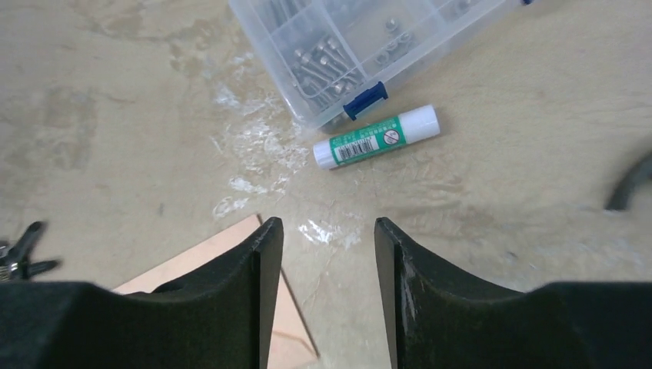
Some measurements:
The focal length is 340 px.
> Left/right offset of the glue stick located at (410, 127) with respect to the end effector?
(A) left: 5.0 cm (B) right: 5.0 cm
B
> Give me the depth of the glue stick.
(A) 36.4 cm (B) 20.5 cm (C) 64.6 cm
B
